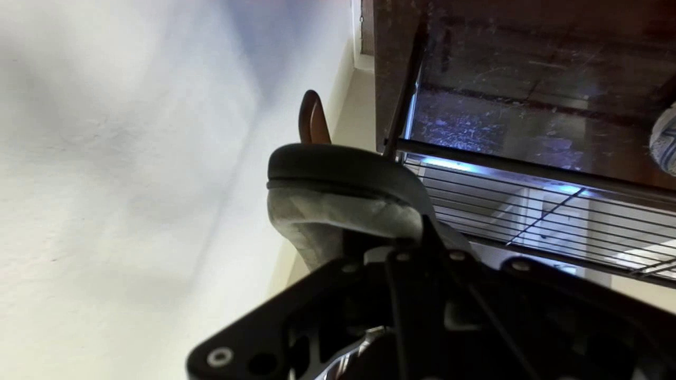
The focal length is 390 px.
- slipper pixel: <338, 206>
